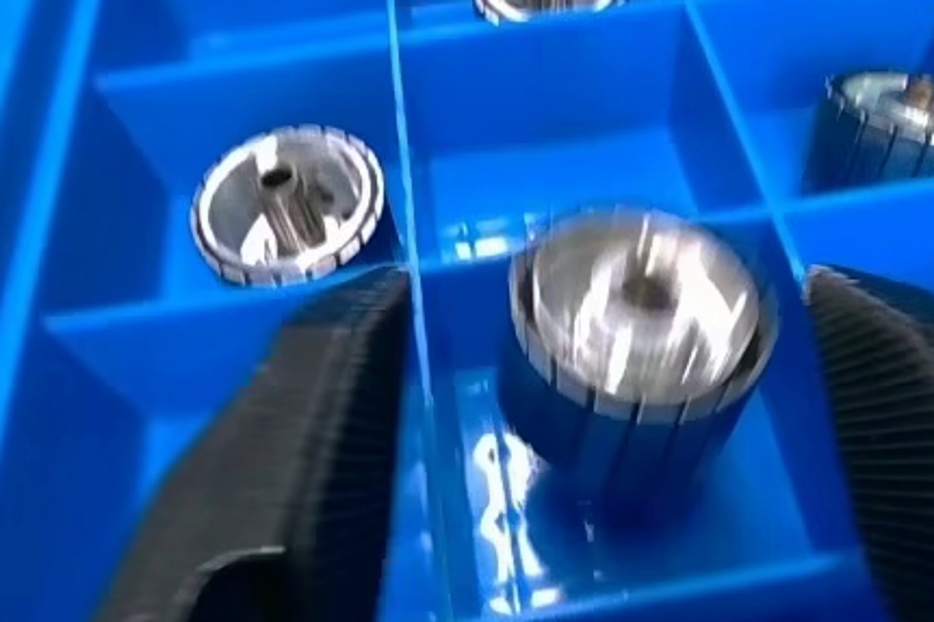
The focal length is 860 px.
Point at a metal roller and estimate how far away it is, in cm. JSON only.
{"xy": [638, 354], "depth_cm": 11.0}
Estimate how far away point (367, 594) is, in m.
0.07
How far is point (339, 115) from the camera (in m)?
0.16
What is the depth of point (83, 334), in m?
0.12
